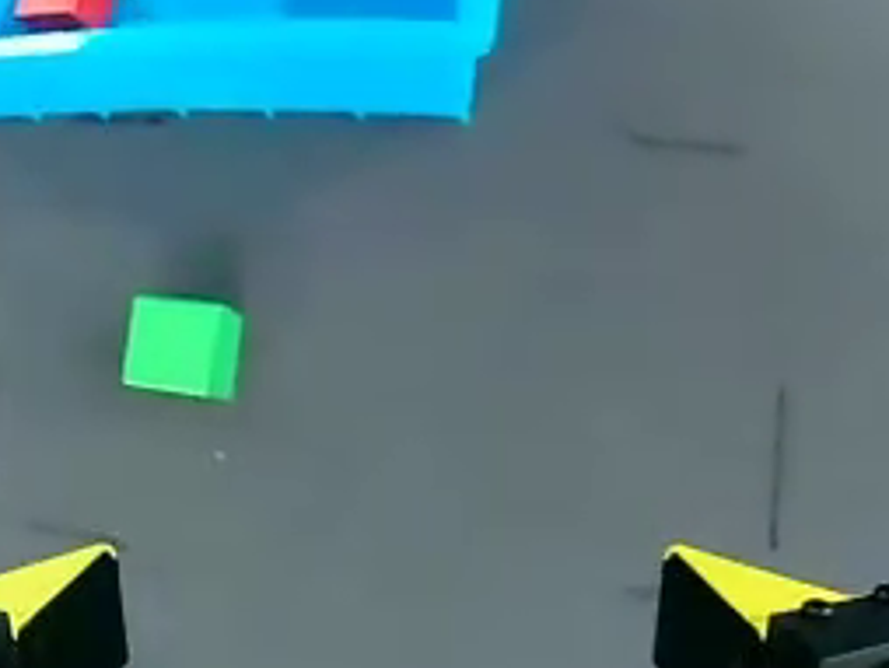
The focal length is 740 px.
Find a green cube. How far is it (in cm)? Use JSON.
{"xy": [187, 344], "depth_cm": 23.0}
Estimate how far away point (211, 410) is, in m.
0.26
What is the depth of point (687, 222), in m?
0.25
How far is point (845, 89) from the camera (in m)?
0.26
